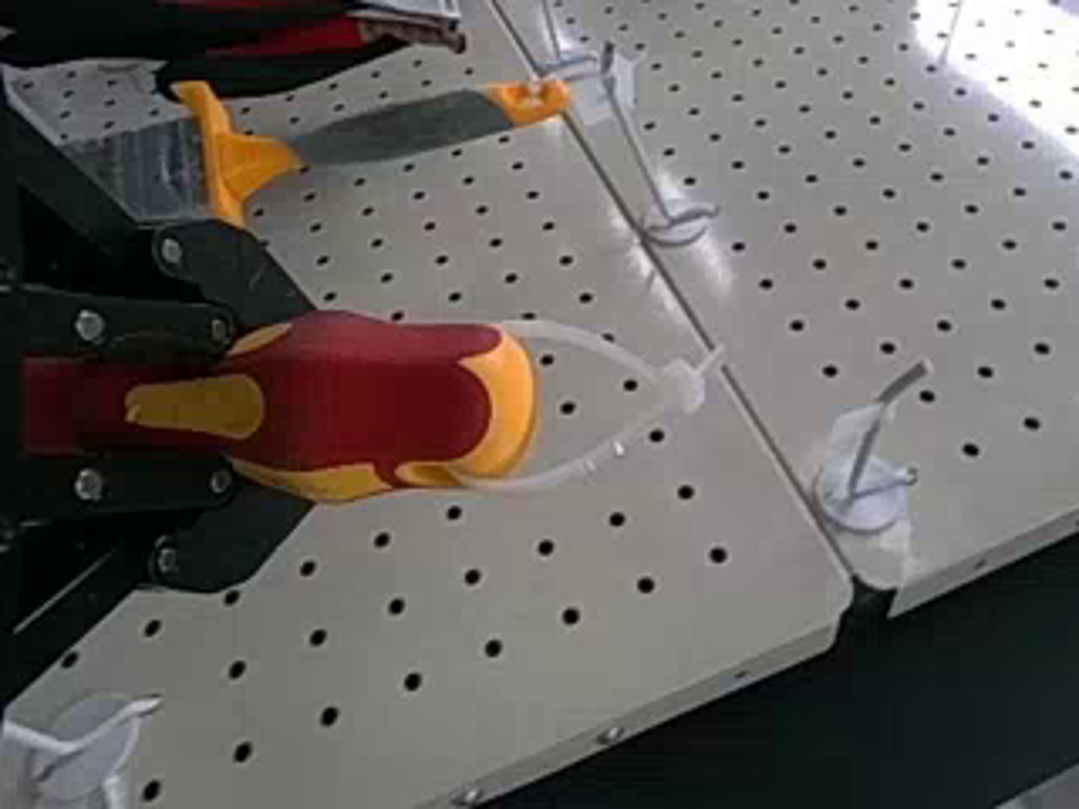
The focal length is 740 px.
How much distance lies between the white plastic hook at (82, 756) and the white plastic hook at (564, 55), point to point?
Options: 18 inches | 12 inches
18 inches

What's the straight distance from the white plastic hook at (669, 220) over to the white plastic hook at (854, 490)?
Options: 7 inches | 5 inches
7 inches

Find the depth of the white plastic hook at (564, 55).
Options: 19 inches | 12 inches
19 inches

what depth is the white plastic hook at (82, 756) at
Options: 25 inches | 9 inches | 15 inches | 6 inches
9 inches

